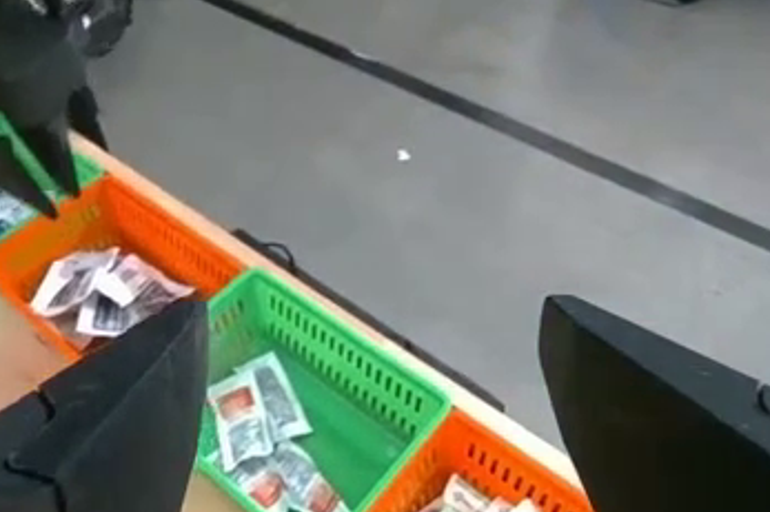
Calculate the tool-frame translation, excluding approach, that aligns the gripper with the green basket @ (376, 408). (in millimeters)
23mm right; 208mm down.

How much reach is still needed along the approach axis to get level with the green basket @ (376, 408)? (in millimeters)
Roughly 256mm.

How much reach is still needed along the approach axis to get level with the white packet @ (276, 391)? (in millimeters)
Roughly 276mm.

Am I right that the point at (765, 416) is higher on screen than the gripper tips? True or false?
False.

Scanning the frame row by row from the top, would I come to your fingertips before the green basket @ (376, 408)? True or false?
True.

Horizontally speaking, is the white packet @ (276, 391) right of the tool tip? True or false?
False

